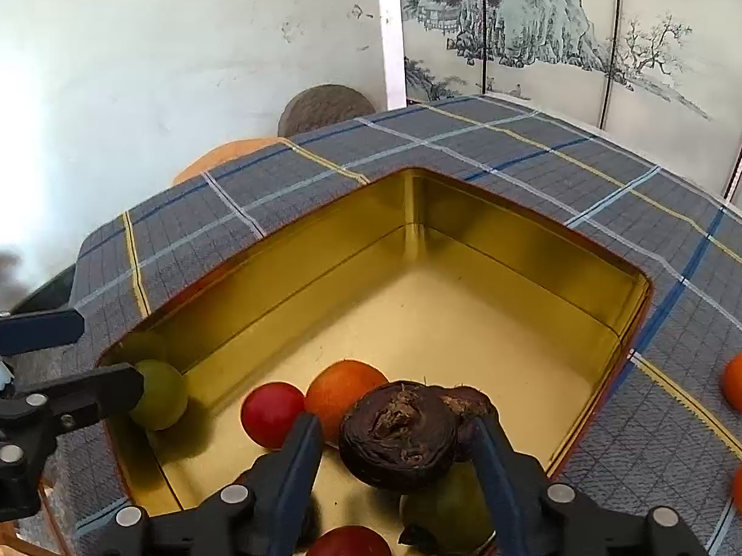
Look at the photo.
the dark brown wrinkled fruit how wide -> approximately 34mm
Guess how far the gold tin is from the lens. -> approximately 208mm
